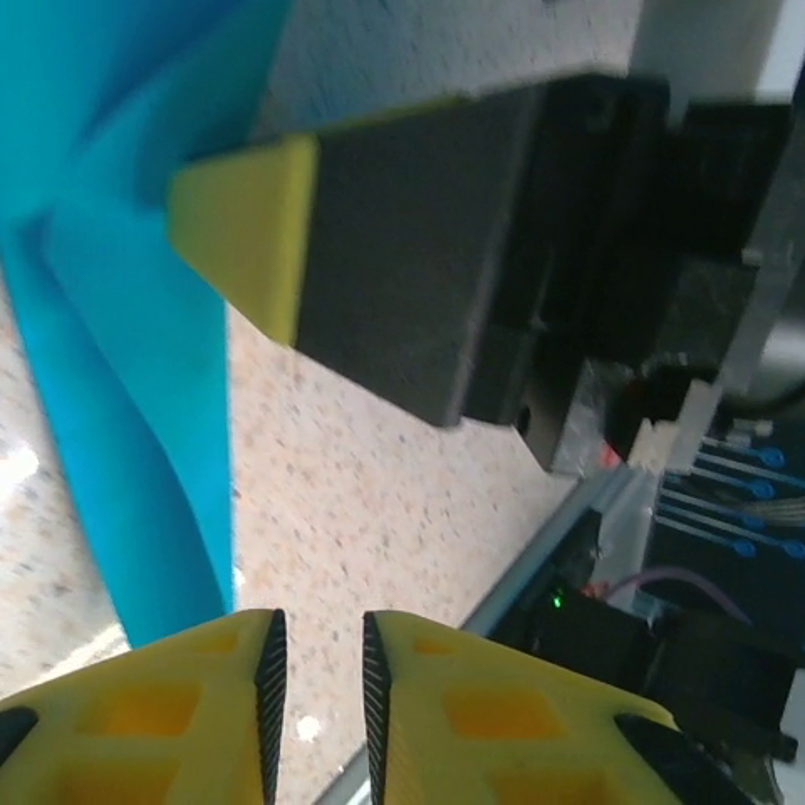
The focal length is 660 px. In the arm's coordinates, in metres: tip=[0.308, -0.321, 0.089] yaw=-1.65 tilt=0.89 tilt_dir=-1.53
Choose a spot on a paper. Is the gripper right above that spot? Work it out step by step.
Paper: at (121, 384)
Spot straight below the gripper: (47, 478)
Error right in the image ≈ 0.019 m
Error up in the image ≈ 0.018 m
Image right, in the arm's axes = (cos(yaw), sin(yaw)) = (cos(-1.65), sin(-1.65)) = (-0.079, -0.997)
Image up, in the arm's axes = (-sin(yaw), cos(yaw)) = (0.997, -0.079)
Move = error right * image right + error up * image up = 0.019 * (-0.079, -0.997) + 0.018 * (0.997, -0.079) = (0.016, -0.020) m
Target = tip + move = (0.308, -0.321) + (0.016, -0.020) = (0.324, -0.341) m
Distance to move = sqrt(0.016^2 + (-0.020)^2) = 0.026 m
Lined up (within 0.02 m)? 0.026 >= 0.02, so no
